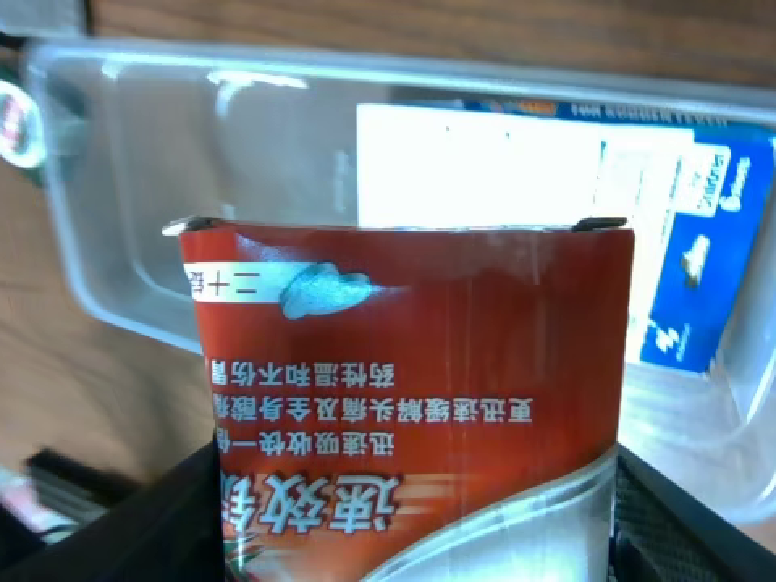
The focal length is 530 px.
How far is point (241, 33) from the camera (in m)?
0.289
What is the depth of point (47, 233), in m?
0.419
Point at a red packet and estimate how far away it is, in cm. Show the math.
Pixel: (414, 350)
Opposite edges: (214, 400), (618, 408)
Span in pixels = √((618 - 214)² + (408 - 400)²) = 404 px
Real span ≈ 5.8 cm
Distance from the camera = focal length × real span / span in pixels = 530 × 5.8 / 404 = 7.6 cm
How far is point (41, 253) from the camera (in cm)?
43.2
